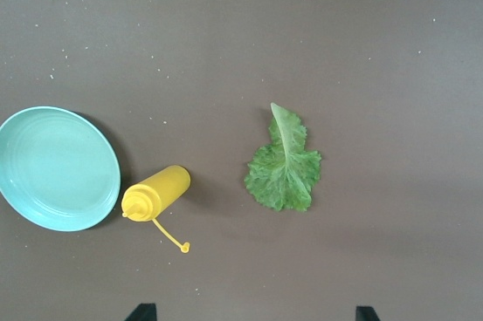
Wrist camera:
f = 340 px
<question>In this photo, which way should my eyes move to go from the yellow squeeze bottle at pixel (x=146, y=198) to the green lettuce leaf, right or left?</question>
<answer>right</answer>
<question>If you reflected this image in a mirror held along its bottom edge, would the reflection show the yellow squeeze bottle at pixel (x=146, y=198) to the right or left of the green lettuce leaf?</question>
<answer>left</answer>
